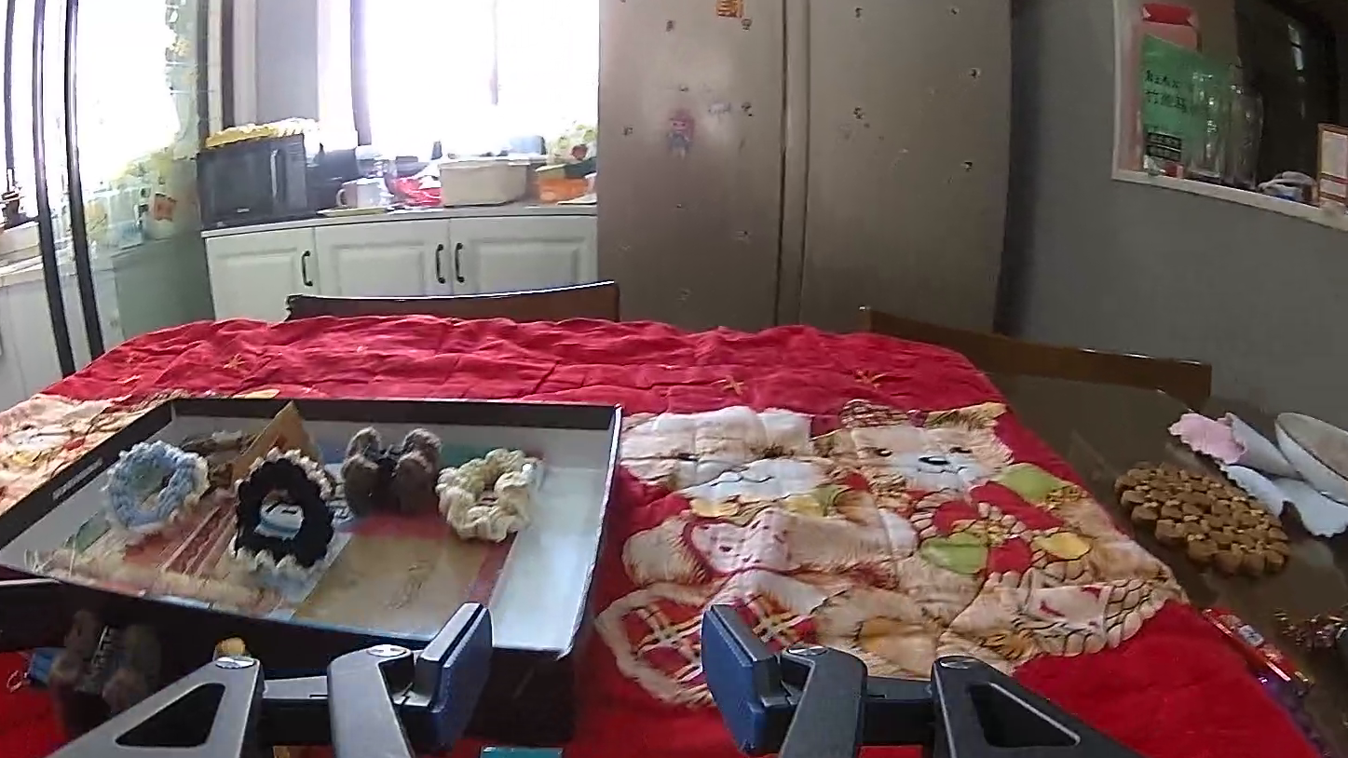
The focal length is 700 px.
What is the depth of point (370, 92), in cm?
218.4
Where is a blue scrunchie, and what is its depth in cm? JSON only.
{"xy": [156, 484], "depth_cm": 34.7}
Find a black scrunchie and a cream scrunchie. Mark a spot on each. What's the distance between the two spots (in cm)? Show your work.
Black scrunchie: pixel (282, 521), depth ~ 31.7 cm
Cream scrunchie: pixel (487, 494), depth ~ 36.4 cm
Offset in the image plane ~ 9.8 cm
Depth offset = 36.4 - 31.7 = 4.7 cm
Distance = sqrt(offset in the image plane**2 + depth offset**2) = sqrt(9.8**2 + 4.7**2) = 10.9 cm
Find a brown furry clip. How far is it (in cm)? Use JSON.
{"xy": [394, 470], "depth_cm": 35.6}
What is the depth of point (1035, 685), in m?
0.227
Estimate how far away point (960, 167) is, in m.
1.269
